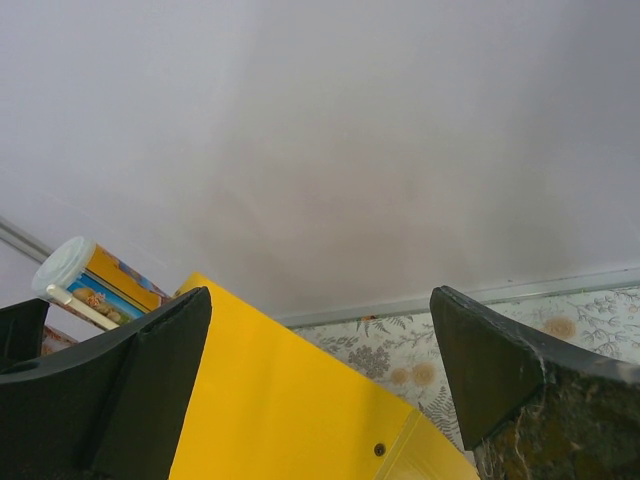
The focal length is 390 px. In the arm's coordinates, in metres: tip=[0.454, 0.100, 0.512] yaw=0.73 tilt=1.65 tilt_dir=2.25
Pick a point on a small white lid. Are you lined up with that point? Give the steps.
Small white lid: at (65, 264)
Going straight down, the gripper lands at: (441, 428)
Error right in the picture: about -0.263 m
Error up in the picture: about 0.138 m
Picture right, in the arm's axes = (cos(yaw), sin(yaw)) = (cos(0.73), sin(0.73)) = (0.745, 0.667)
Picture up, in the arm's axes = (-sin(yaw), cos(yaw)) = (-0.667, 0.745)
Move = error right * picture right + error up * picture up = -0.263 * (0.745, 0.667) + 0.138 * (-0.667, 0.745) = (-0.288, -0.073) m
Goal = tip + move = (0.454, 0.100) + (-0.288, -0.073) = (0.166, 0.027) m
Length of the move = sqrt((-0.288)^2 + (-0.073)^2) = 0.297 m
Lined up (within 0.02 m)? 0.297 >= 0.02, so no
